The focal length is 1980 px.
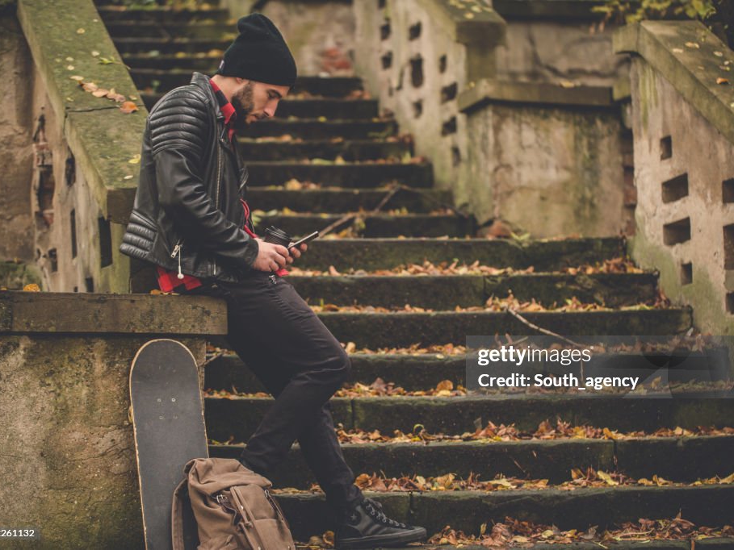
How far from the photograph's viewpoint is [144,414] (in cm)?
827

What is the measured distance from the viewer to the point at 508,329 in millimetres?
12157

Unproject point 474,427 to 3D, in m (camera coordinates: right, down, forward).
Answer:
(0.58, 0.82, 10.64)

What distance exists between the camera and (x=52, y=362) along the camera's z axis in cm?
847

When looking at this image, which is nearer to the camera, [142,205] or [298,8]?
[142,205]

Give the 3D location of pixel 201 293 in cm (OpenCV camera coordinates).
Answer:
(-72, 8, 865)

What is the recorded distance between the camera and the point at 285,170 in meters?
16.4

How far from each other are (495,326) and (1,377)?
14.7 ft

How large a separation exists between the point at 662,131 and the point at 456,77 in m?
3.23

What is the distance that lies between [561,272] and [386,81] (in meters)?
6.45

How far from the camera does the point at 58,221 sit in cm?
1207

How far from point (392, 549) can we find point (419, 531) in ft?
0.61

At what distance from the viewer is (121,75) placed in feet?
37.7

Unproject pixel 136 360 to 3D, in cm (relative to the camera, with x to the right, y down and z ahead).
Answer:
(-98, 36, 841)

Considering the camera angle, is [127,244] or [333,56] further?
[333,56]

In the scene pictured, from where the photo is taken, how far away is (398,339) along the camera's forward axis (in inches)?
474

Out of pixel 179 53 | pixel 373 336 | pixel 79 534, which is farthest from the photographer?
pixel 179 53

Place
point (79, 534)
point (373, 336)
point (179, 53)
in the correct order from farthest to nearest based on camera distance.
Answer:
1. point (179, 53)
2. point (373, 336)
3. point (79, 534)

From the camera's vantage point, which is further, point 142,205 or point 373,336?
point 373,336

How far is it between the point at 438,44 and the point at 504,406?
23.2 feet

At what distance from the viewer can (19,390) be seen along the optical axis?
839cm

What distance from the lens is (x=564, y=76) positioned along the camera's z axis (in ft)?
57.6

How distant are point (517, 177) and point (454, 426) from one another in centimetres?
526
